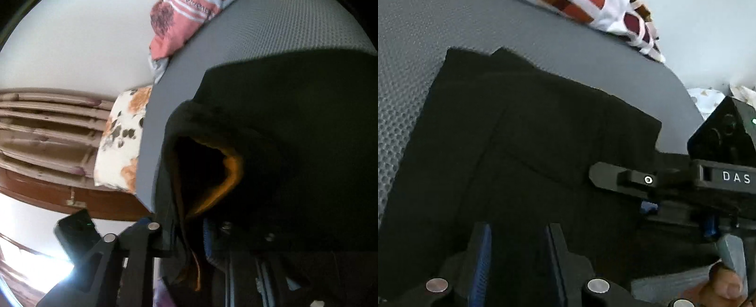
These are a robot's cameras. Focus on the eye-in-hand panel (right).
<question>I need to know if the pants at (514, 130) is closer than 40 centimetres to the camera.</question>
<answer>Yep</answer>
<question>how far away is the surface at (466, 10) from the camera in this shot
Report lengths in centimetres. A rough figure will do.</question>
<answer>Around 34 centimetres.</answer>
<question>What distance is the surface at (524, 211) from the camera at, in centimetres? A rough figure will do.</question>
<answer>19 centimetres, roughly.</answer>
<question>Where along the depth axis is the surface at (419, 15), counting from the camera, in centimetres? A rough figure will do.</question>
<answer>I'd estimate 28 centimetres.</answer>
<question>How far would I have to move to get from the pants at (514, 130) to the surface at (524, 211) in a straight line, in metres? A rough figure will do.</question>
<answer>Roughly 0.06 metres in a straight line.</answer>
